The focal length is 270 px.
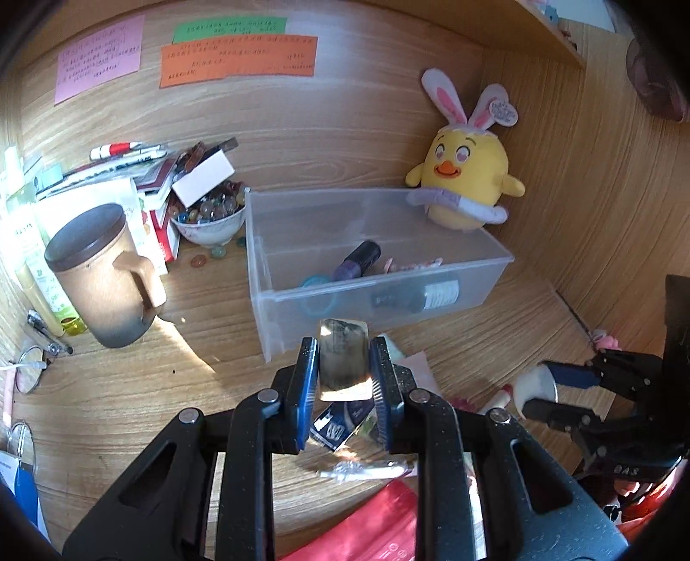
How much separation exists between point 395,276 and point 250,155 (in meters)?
0.278

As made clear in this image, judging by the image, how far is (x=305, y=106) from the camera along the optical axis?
312 mm

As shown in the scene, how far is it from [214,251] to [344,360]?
24.8 centimetres

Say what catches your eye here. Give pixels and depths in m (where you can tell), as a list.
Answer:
- dark bottle [360, 261]: 0.278 m
- yellow plush chick [467, 181]: 0.337 m
- small shiny packet [343, 362]: 0.118 m
- pink note [99, 58]

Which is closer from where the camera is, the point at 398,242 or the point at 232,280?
the point at 232,280

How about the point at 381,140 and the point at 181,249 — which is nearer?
the point at 181,249

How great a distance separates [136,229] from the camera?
0.661 feet

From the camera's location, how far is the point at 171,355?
194mm

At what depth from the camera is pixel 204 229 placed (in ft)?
0.873

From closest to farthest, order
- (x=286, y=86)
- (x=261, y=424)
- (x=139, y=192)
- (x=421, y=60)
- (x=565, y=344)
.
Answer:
(x=261, y=424)
(x=139, y=192)
(x=565, y=344)
(x=286, y=86)
(x=421, y=60)

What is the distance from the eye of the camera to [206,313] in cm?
23.6

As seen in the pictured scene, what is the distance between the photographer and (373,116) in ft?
1.174

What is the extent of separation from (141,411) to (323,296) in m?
0.181

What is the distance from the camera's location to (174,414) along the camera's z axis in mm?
156

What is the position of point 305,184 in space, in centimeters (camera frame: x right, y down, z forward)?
(-6.2, -14.9, 39.3)

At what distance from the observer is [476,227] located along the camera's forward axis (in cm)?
28.5

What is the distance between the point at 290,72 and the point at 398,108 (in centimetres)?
18.5

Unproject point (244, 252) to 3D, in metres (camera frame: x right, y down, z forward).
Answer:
(-0.126, -0.034, 0.314)
